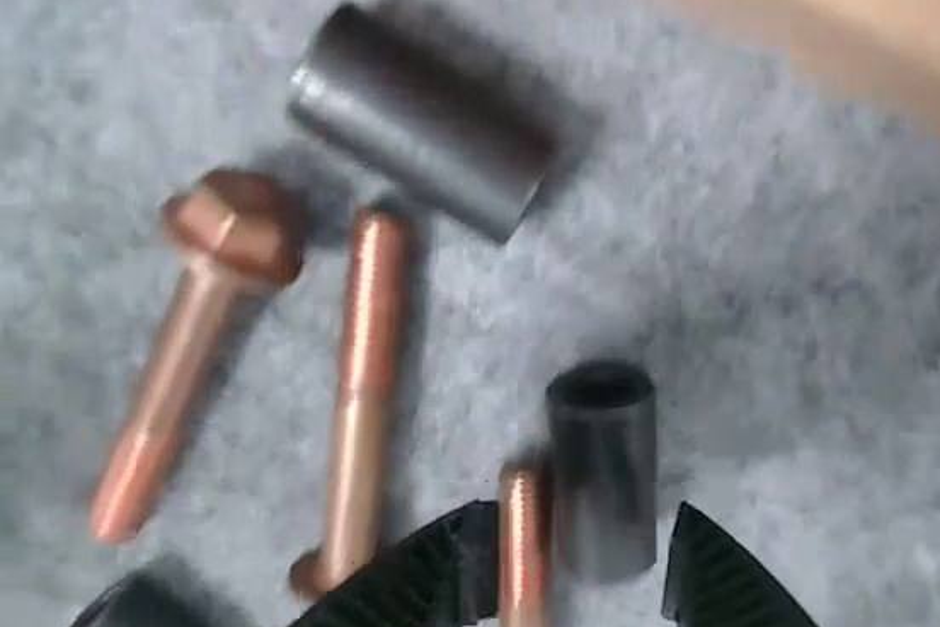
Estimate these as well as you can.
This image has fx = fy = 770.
Question: Quick one: is the black sleeve under 7 mm wide?
Answer: no

Question: how long the black sleeve is? Use a full sentence.
Answer: The physical length of the black sleeve comes to roughly 38 mm.

Question: Estimate the camera's range to the grey tabletop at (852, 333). Use a full sentence.
Answer: The distance from the camera to the grey tabletop is 131 mm.

Question: Length of the straight line joining the black sleeve at (600, 471) and the bolt at (523, 624)? Use a full sentence.
Answer: The Euclidean distance from the black sleeve to the bolt measures 41 mm.

